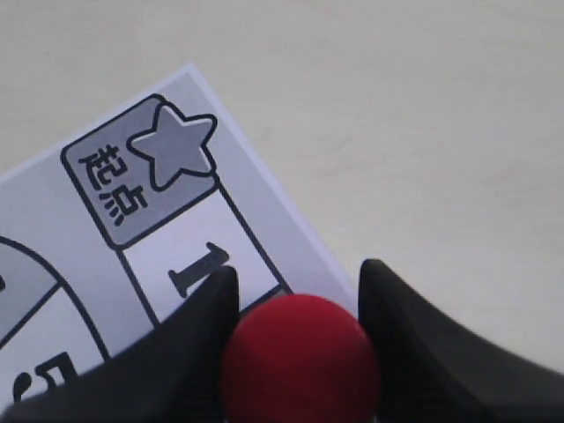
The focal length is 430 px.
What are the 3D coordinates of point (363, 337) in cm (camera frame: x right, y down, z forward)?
(1.9, 3.3, 9.9)

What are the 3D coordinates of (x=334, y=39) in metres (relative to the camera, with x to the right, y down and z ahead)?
(0.024, -0.069, 0.194)

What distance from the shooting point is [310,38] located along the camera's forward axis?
195mm

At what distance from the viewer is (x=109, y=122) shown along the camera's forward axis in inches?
7.39

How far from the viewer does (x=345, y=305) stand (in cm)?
15.8

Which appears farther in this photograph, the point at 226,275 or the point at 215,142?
the point at 215,142

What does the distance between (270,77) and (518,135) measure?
104 millimetres

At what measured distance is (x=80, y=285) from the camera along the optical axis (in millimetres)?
166

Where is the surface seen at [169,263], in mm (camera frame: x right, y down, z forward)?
(-43, 26, 167)

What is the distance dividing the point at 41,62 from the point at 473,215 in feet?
0.646

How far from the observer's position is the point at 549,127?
175mm

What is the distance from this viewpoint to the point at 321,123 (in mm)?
181

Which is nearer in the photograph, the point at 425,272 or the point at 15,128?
the point at 425,272

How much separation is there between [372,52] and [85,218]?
0.457 ft

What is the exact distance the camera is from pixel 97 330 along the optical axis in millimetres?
161

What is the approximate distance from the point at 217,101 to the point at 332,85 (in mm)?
50

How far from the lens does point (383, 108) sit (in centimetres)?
18.2

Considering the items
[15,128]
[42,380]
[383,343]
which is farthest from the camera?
[15,128]

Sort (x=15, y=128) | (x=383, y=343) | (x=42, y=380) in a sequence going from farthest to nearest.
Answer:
(x=15, y=128), (x=42, y=380), (x=383, y=343)

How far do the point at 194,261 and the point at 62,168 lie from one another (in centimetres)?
7.0

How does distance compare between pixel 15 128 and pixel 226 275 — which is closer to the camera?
pixel 226 275

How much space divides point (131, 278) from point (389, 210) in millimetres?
102

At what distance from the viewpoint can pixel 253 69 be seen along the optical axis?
7.55 inches
